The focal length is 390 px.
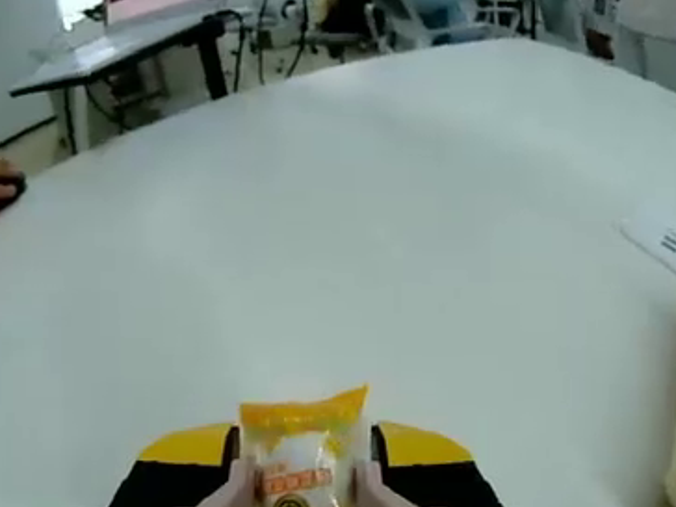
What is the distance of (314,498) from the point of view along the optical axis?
0.104m

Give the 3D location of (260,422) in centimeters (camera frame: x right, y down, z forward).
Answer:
(-2.6, 6.0, 12.8)

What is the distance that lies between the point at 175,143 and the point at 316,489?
35.8 cm

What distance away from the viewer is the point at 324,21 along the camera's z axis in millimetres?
2135

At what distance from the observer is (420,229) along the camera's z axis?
0.234 meters

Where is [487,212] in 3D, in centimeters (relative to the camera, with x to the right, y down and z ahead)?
(9.8, -2.6, 24.3)

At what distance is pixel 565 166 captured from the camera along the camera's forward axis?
0.939ft

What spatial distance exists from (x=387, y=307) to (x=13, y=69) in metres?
4.622

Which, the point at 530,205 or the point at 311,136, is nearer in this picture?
the point at 530,205

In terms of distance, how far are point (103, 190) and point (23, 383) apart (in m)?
0.206

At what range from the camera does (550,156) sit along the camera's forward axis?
29.9cm

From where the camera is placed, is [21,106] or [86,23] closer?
[86,23]

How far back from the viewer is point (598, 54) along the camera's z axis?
4.775 ft

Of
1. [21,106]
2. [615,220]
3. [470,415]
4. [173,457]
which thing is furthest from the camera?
[21,106]

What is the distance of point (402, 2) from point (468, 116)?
131.7 centimetres

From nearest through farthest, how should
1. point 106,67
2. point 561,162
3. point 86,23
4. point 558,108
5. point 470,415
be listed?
point 470,415
point 561,162
point 106,67
point 558,108
point 86,23

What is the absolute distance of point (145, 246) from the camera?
239 millimetres

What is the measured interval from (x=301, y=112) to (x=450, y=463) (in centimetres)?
37.8

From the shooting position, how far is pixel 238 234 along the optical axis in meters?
0.240

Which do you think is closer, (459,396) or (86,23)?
(459,396)

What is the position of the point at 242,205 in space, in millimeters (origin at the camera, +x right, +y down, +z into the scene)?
(-66, -34, 266)

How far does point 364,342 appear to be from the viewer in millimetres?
175

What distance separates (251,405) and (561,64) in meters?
0.729
